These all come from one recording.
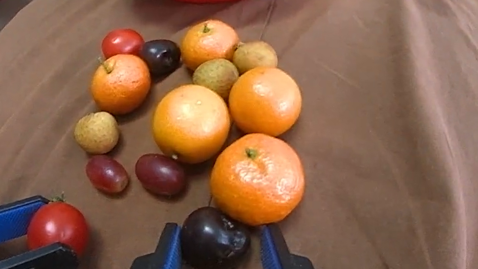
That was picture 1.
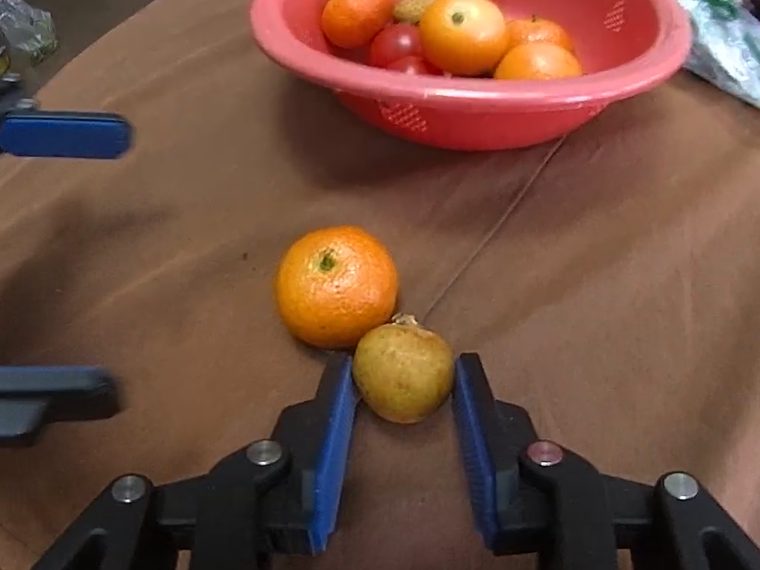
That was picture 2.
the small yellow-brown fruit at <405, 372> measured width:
2.8cm
